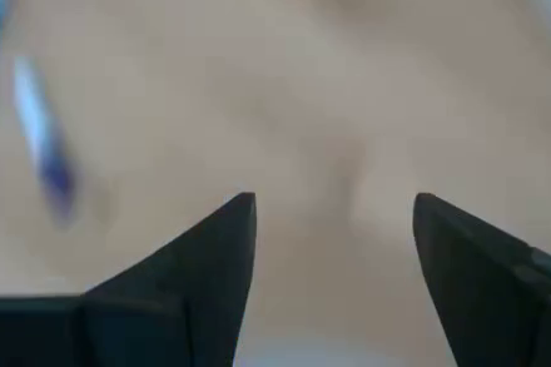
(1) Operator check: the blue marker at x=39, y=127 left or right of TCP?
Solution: left
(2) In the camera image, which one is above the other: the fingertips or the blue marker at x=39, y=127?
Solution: the blue marker at x=39, y=127
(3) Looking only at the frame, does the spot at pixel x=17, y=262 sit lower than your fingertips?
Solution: yes
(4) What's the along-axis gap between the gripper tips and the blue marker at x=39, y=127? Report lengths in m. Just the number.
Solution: 0.140
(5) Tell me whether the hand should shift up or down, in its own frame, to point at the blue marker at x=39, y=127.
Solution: down
